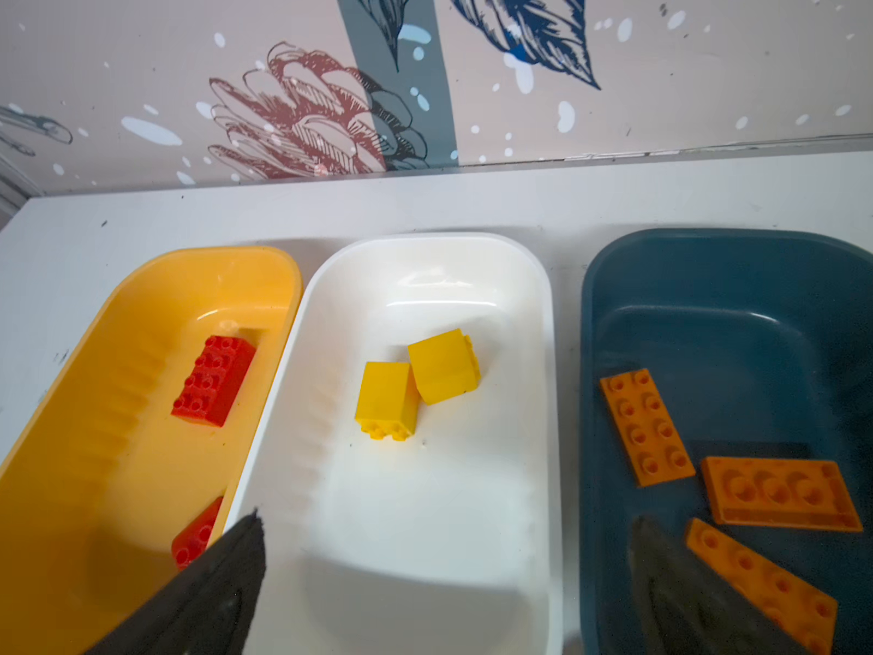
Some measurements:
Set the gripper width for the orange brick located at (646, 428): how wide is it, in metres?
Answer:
0.032m
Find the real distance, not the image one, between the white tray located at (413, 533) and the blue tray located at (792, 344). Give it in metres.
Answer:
0.271m
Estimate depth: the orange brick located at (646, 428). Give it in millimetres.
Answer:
225mm
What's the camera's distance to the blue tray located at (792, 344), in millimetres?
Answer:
241mm
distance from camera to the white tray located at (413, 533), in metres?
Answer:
0.226m
